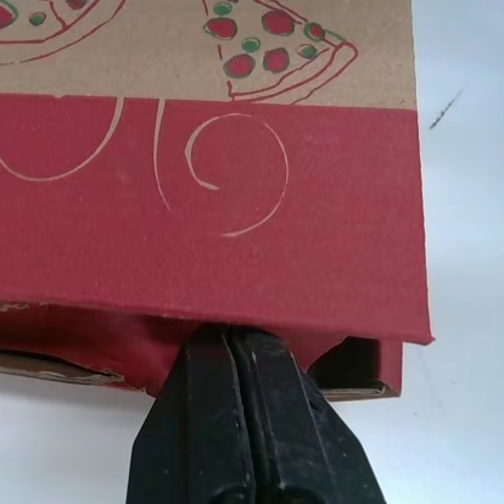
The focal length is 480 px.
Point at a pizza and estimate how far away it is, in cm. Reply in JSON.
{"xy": [278, 55], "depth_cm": 10.6}
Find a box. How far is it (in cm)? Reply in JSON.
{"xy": [78, 182], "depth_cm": 9.6}
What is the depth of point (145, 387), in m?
0.116
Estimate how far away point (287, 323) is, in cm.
8.2
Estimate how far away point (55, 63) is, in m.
0.110
